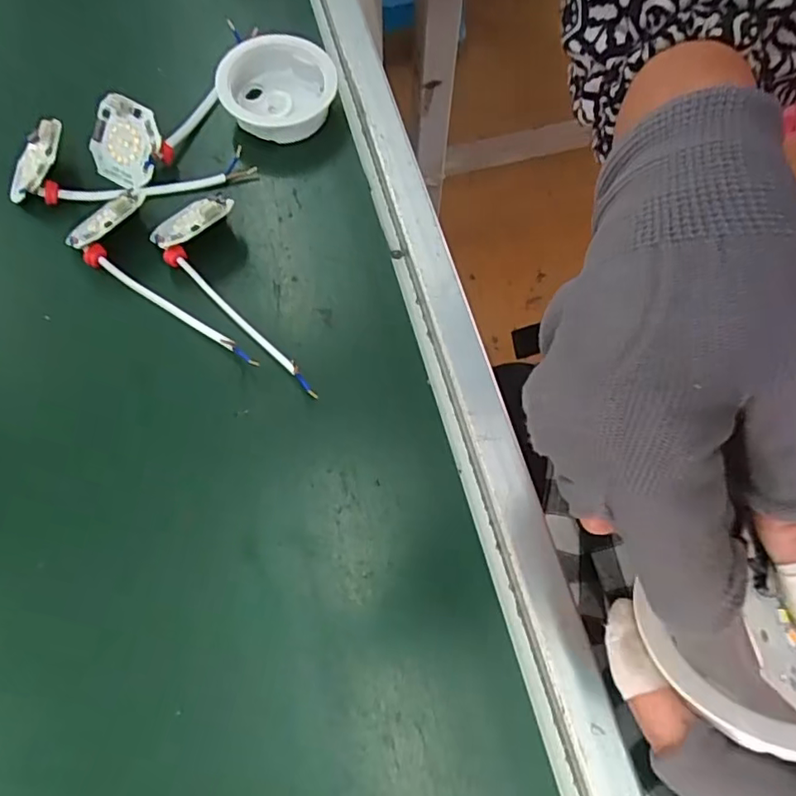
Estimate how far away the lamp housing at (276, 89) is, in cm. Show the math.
Opposite edges: (214, 86), (338, 86)
Physical size: about 7.7 cm
Size in the image = 338 - 214 = 124 px
Focal length: about 600 px
Depth = focal length * physical size / size in the image = 600 * 7.7 / 124 = 37.3 cm
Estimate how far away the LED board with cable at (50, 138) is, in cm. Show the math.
Opposite edges: (17, 161), (257, 170)
Physical size: about 14.1 cm
Size in the image = sqrt((257 - 17)^2 + (170 - 161)^2) = 240 px
Depth = focal length * physical size / size in the image = 600 * 14.1 / 240 = 35.2 cm
